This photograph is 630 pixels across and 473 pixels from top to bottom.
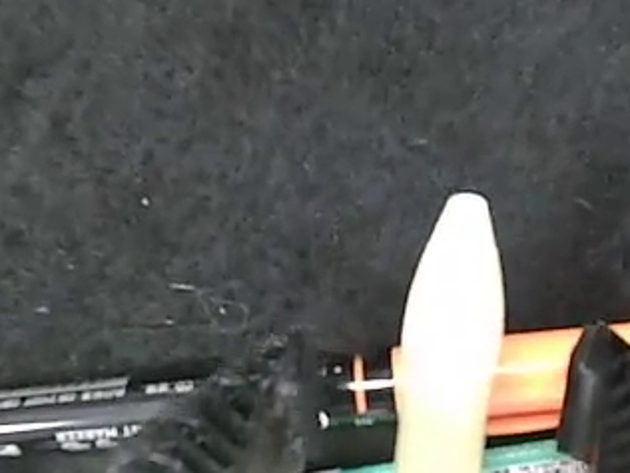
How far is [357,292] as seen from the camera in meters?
0.143

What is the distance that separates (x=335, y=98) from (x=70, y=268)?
0.164ft

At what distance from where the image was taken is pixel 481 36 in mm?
132

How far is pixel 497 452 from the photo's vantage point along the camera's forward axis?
140mm

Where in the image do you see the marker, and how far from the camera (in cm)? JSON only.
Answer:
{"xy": [52, 416], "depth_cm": 14.3}

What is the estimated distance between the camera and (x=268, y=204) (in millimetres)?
141

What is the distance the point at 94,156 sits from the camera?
0.142 m

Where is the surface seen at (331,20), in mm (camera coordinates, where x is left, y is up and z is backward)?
(-3, 32, -133)

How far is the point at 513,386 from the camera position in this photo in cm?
13.5

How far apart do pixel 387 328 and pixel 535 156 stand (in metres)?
0.036

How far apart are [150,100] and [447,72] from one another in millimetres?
45

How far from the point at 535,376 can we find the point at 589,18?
0.053m

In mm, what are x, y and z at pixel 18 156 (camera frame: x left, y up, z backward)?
(45, 12, -143)

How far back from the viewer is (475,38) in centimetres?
13.2

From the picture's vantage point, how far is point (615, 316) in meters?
0.141
